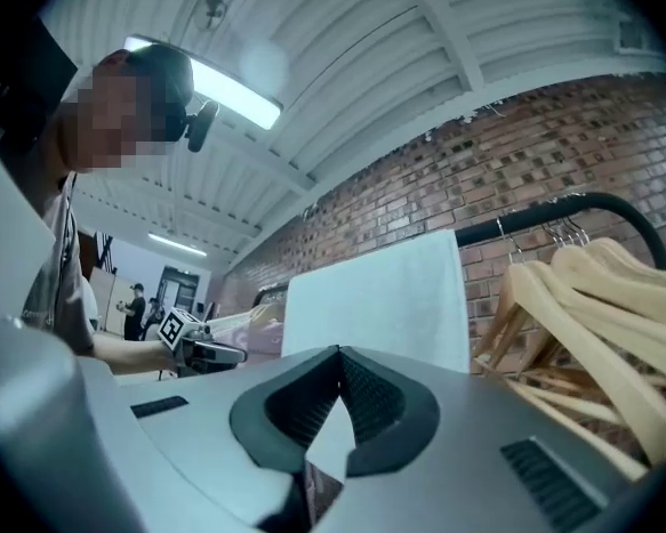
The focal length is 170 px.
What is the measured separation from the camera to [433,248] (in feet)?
0.726

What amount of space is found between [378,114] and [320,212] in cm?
94.3

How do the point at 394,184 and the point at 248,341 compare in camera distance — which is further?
the point at 394,184

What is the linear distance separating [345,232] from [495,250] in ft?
2.558

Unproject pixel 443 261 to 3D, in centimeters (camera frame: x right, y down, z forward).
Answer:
(14.8, -0.5, 20.6)

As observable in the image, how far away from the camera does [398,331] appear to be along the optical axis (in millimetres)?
228

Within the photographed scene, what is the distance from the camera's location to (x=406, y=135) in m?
0.897

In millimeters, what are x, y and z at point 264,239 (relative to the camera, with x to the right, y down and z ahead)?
(-938, -371, 2255)

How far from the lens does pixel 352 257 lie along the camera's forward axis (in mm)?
946

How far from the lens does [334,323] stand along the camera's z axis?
1.056ft

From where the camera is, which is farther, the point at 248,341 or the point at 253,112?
the point at 253,112

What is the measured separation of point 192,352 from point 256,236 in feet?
9.221

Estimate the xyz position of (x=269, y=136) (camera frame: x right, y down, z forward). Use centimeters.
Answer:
(-59.8, -119.4, 130.8)

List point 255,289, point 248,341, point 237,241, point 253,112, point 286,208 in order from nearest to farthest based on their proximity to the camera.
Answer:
1. point 248,341
2. point 253,112
3. point 255,289
4. point 286,208
5. point 237,241

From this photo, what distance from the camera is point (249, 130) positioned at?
4.061 ft

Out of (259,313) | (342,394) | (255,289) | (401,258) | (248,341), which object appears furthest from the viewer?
(255,289)

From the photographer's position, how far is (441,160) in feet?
2.216

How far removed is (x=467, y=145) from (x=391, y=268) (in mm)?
857

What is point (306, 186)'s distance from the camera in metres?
1.714

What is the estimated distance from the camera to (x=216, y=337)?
1.323 feet

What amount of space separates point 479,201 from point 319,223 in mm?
1041

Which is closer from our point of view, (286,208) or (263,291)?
(263,291)

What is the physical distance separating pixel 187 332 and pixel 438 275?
1.476 feet
